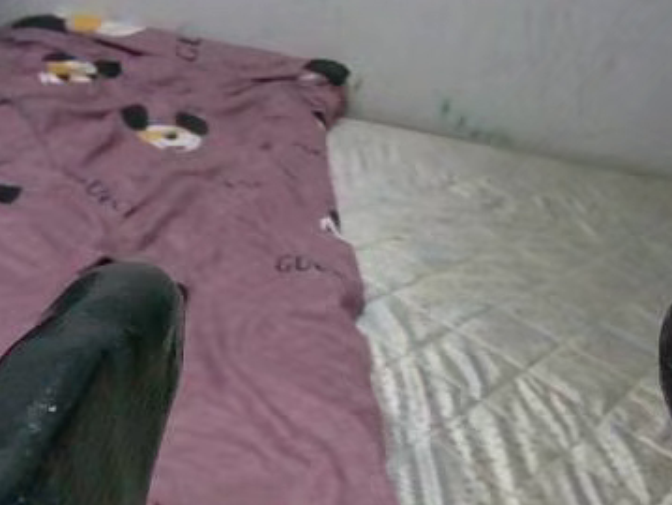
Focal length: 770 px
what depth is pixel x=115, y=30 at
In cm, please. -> ~139.7 centimetres.
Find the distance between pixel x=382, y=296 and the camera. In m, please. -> ~0.923 metres.
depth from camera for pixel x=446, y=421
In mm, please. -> ~735 millimetres.
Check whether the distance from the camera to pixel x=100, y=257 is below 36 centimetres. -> No.
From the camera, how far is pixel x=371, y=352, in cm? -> ~81.4 centimetres.
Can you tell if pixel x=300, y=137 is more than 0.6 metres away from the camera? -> Yes.
